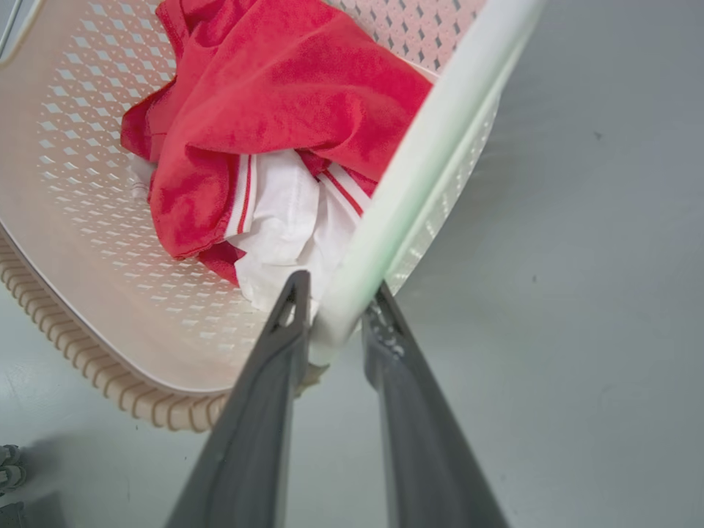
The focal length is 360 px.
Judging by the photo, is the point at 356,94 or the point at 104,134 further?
the point at 104,134

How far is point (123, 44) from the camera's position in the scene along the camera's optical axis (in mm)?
265

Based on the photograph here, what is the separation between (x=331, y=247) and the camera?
0.727 feet

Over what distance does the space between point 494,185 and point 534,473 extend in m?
0.186

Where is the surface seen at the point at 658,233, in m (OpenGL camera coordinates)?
(0.185, 0.019, -0.224)

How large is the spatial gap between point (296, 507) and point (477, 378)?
166mm

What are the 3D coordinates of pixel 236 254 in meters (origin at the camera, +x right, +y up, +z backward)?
(-0.079, 0.007, -0.240)

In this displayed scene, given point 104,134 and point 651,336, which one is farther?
point 104,134

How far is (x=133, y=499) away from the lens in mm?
313

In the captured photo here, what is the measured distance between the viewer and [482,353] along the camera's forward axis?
245 mm

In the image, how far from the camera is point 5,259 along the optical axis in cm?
14.6

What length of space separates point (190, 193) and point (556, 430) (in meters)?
0.273

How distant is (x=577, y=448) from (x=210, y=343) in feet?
0.735

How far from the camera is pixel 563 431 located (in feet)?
0.742

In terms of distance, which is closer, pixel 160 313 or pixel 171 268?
pixel 160 313

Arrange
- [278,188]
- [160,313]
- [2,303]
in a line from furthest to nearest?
[2,303]
[278,188]
[160,313]

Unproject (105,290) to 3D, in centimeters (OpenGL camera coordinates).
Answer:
(-12.2, -1.3, -17.0)

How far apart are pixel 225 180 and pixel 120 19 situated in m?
0.169

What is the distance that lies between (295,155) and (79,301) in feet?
0.456

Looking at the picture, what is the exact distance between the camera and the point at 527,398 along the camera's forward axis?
0.234m

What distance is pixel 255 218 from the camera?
228 mm

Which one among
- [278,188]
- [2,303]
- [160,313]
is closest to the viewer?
[160,313]

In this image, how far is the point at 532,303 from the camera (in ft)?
0.786
